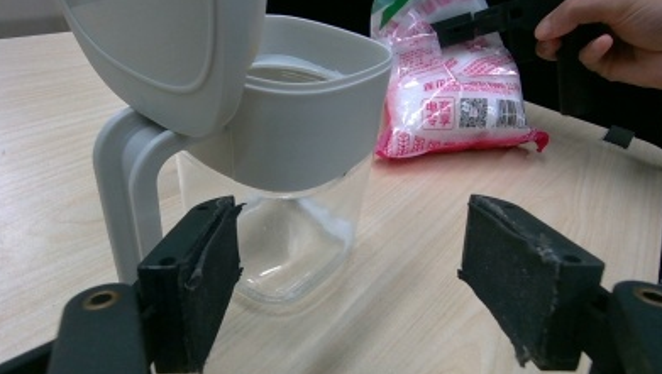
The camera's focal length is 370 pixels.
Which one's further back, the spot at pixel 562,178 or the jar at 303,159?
spot at pixel 562,178

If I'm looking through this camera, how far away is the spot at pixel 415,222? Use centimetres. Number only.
22.4

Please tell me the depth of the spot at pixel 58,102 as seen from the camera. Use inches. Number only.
11.6

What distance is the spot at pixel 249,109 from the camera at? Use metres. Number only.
0.107

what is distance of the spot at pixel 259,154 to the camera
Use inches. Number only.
4.5

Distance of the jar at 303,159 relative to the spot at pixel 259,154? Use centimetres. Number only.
1.4

